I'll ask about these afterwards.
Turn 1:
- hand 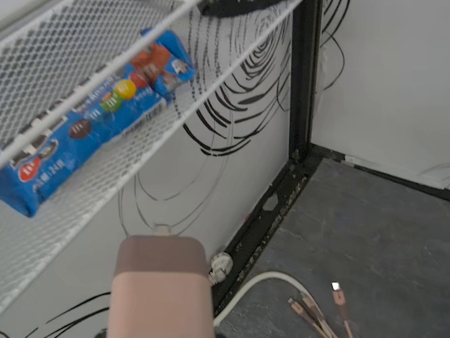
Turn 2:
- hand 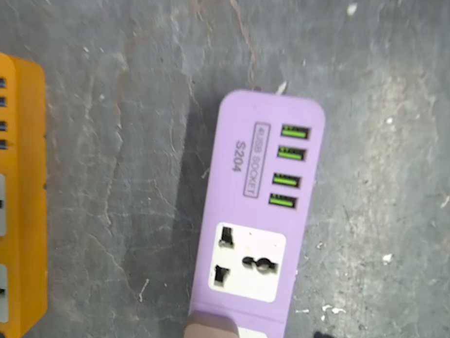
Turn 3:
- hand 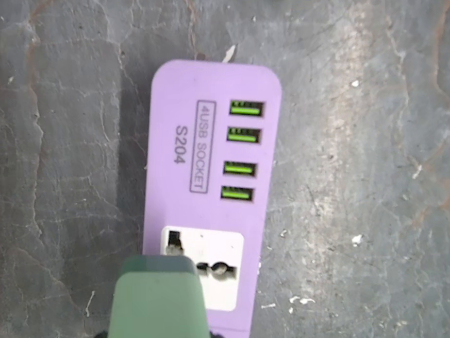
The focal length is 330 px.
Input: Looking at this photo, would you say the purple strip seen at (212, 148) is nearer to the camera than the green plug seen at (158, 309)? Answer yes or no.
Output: No
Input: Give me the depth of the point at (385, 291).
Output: Around 18.5cm
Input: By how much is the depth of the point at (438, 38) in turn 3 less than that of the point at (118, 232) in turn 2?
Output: 3.6cm
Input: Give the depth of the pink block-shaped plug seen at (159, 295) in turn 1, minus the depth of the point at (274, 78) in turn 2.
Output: -10.5cm
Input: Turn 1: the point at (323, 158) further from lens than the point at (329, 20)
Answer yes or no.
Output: Yes
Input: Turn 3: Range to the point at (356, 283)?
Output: Around 18.3cm
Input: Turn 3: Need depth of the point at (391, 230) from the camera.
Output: Around 17.8cm
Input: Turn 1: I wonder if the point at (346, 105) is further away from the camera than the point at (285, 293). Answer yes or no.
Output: Yes
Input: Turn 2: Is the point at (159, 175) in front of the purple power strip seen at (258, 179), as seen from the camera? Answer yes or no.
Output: No
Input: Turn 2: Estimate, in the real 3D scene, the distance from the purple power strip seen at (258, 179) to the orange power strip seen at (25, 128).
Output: Around 13.0cm
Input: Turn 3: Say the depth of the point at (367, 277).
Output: Around 18.2cm
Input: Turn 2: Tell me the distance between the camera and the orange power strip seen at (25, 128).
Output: Around 16.5cm
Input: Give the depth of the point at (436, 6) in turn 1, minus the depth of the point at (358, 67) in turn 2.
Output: 26.1cm
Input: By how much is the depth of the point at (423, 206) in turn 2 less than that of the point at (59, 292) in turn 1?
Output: 8.7cm
